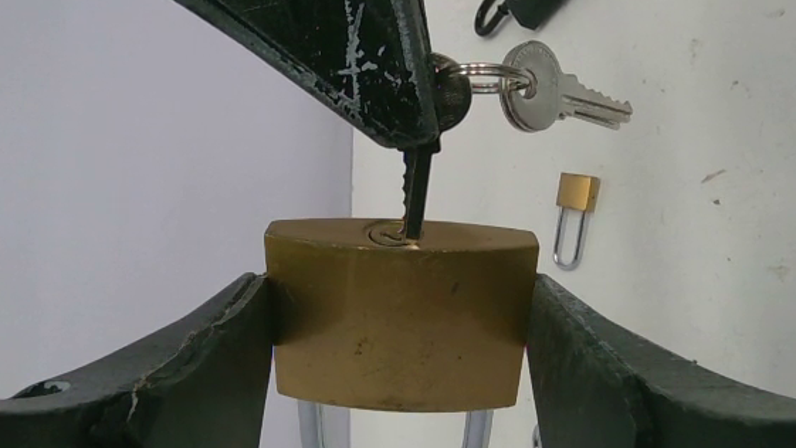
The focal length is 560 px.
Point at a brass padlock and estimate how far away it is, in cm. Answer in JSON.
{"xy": [393, 326], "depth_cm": 13.4}
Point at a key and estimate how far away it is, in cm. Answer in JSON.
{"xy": [558, 97], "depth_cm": 12.5}
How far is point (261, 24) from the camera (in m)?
0.110
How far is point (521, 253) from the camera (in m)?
0.132
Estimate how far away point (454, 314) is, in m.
0.133
